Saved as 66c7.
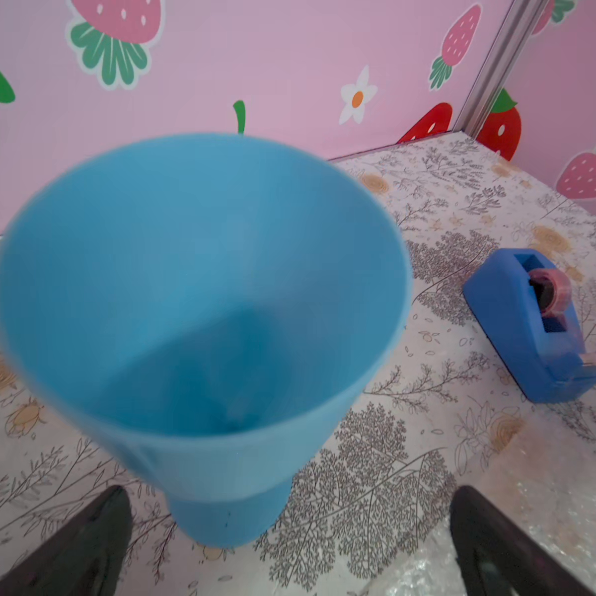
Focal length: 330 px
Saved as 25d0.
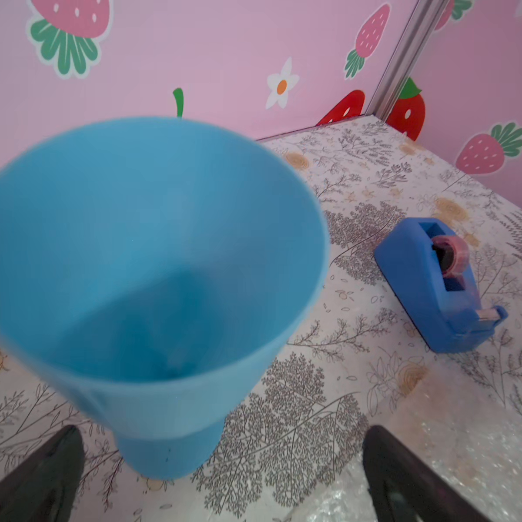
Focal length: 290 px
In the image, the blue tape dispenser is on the right.
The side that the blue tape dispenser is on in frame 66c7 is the right.
